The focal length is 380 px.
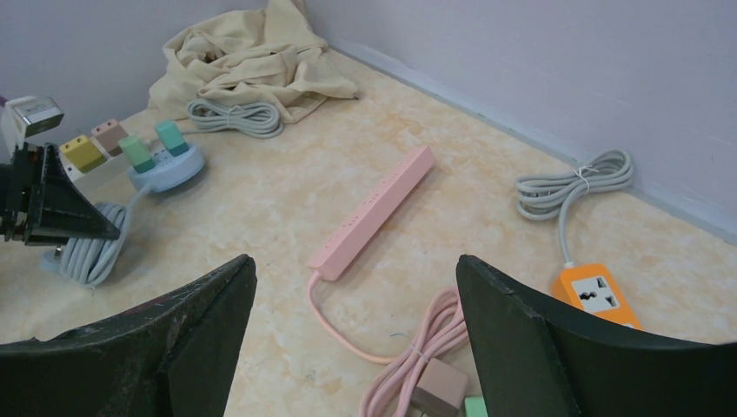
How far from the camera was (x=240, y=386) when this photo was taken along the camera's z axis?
1.270ft

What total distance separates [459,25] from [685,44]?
0.293m

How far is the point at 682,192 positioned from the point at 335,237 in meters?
0.436

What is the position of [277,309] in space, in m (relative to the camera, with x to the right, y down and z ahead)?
(-0.106, 0.115, 0.437)

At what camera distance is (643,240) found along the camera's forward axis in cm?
43.6

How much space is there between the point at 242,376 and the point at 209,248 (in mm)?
187

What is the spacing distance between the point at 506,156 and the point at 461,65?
0.185 meters

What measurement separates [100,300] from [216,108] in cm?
34.7

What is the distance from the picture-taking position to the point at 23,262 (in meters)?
0.530

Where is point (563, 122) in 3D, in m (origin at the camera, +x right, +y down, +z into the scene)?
(0.280, -0.128, 0.536)

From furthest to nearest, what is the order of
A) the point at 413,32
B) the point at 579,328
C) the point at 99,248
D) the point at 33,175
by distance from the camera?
the point at 413,32 > the point at 99,248 > the point at 33,175 > the point at 579,328

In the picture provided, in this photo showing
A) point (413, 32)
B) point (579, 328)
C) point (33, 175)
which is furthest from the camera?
point (413, 32)

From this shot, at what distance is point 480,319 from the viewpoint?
121mm

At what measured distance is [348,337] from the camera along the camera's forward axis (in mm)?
406

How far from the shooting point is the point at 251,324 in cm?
42.9

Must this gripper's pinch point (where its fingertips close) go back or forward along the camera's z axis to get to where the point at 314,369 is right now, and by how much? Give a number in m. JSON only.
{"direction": "forward", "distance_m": 0.240}

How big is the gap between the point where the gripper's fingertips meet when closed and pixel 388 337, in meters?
0.277

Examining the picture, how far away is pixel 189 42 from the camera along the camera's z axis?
0.702 metres

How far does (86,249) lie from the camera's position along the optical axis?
0.447 meters

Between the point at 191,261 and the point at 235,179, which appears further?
the point at 235,179

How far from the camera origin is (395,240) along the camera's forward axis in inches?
18.85

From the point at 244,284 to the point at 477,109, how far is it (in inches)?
23.29

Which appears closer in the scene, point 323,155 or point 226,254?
point 226,254

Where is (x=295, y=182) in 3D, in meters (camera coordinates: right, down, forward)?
(-0.111, -0.044, 0.566)

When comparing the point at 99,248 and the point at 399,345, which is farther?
the point at 99,248

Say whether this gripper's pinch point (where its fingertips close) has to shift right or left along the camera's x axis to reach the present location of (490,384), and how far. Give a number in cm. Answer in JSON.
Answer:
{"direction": "right", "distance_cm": 4.0}

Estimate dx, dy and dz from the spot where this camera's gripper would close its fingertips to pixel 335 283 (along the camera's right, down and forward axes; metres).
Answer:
(-0.036, 0.066, 0.300)
